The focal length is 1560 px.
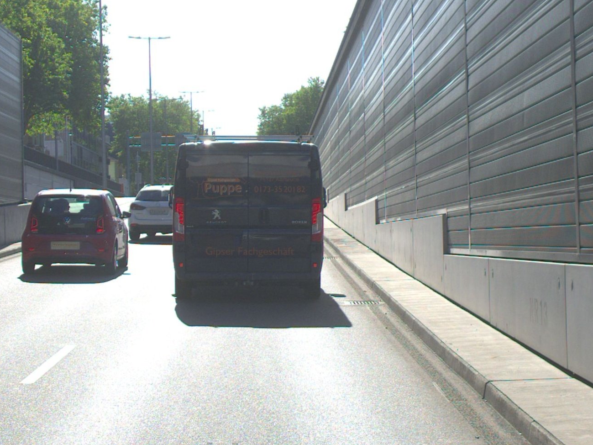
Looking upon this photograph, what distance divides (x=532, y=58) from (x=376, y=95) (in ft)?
73.8

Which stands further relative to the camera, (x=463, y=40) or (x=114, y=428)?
(x=463, y=40)

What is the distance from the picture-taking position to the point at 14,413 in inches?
414

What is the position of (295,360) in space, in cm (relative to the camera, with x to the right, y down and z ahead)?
(-1, 123, 1395)

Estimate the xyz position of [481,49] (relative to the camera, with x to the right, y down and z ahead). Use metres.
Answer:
(2.04, -1.89, 17.28)

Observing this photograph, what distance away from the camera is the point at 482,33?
677 inches

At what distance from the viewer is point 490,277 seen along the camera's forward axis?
1672 centimetres

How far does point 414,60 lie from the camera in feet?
85.7

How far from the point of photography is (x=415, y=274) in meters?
24.0

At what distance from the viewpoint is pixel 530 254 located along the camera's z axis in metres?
14.3

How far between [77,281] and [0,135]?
34.5ft

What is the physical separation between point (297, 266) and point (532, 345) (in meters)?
6.94

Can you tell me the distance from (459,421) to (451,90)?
1066cm

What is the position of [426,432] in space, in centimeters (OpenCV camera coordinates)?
(83, 133, 1003)

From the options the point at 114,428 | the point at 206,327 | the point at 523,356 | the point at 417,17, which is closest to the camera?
the point at 114,428

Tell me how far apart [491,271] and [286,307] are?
13.9 feet

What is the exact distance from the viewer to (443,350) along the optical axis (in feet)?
48.7

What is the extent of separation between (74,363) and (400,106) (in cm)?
1641

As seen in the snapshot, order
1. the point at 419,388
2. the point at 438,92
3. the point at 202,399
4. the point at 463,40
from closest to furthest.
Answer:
the point at 202,399, the point at 419,388, the point at 463,40, the point at 438,92

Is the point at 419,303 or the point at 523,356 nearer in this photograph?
the point at 523,356

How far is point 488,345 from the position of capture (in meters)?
14.0

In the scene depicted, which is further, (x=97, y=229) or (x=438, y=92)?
(x=97, y=229)

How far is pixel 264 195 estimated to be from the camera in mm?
20347
